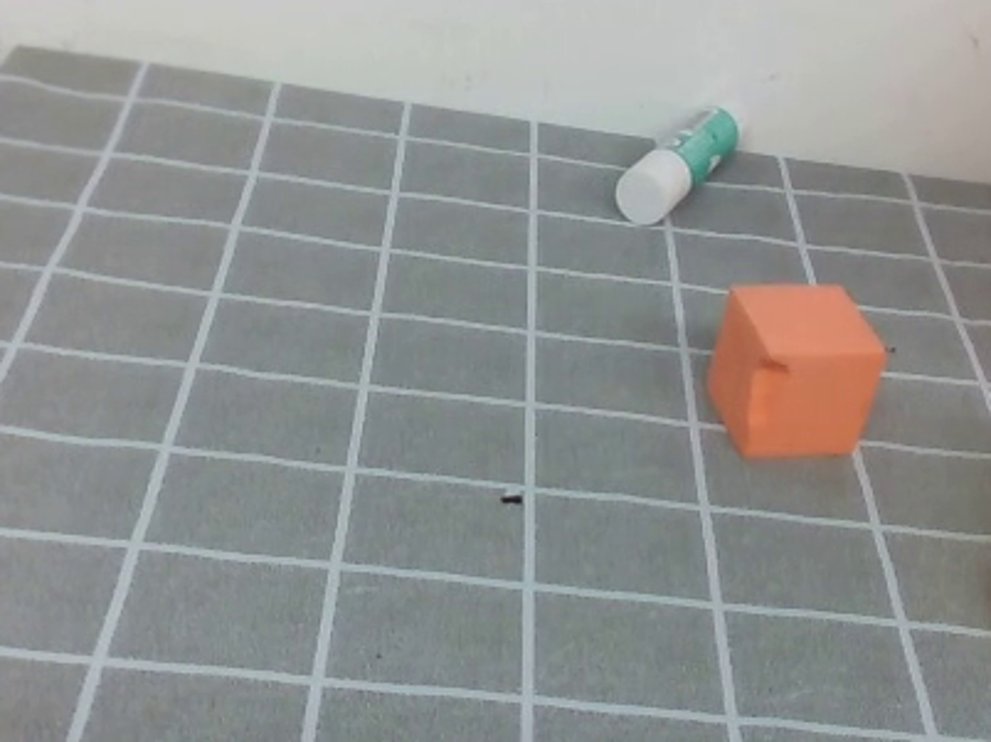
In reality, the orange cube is 52 mm wide.
